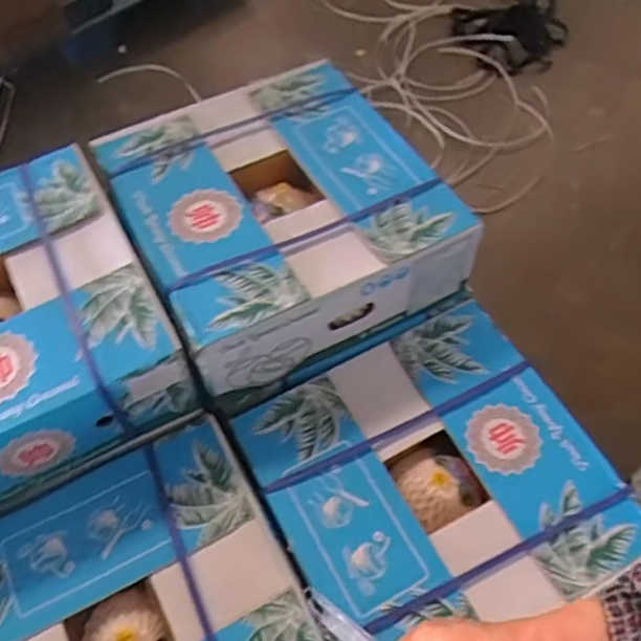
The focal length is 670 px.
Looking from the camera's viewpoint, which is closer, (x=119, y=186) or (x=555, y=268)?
(x=119, y=186)

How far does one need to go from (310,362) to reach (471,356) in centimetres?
24.9

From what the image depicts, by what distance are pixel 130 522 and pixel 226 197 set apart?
1.563 ft

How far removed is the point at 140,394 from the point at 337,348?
0.312 m

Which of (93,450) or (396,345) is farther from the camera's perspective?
(396,345)

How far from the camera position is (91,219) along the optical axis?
0.962m

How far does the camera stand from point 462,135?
5.969 ft

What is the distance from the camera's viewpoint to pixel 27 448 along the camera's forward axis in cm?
84.9

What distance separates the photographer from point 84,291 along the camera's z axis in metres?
0.904

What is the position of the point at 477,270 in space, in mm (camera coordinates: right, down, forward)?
(402, -128, 1723)

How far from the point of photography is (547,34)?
1.959 meters

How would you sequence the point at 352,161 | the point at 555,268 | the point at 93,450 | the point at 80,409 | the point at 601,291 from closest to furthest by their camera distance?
1. the point at 80,409
2. the point at 93,450
3. the point at 352,161
4. the point at 601,291
5. the point at 555,268

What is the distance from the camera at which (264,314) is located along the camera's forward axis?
0.870 m

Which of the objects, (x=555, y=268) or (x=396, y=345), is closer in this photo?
(x=396, y=345)

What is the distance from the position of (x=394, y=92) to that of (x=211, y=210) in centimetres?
99.7

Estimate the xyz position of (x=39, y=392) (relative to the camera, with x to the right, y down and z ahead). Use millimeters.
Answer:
(-345, 88, 824)

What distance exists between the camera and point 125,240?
94.9cm

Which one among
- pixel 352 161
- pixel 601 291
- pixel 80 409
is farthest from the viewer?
pixel 601 291

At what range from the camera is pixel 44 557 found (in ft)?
2.914

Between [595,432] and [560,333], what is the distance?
24.9cm

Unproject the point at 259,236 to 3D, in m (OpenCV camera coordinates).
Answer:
(-0.087, -0.120, 0.955)

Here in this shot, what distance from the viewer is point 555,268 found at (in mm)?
1762

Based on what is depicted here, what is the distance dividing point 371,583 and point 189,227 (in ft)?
1.789
